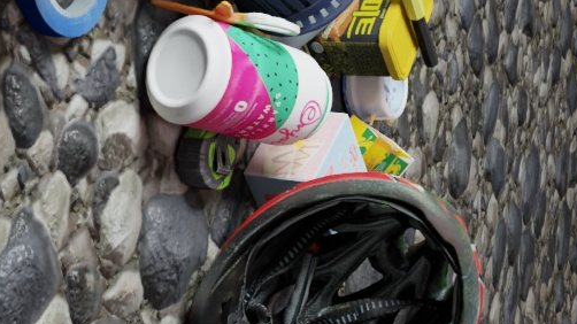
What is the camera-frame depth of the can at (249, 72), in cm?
89.2
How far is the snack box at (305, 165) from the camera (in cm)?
103.5
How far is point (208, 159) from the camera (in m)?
0.899
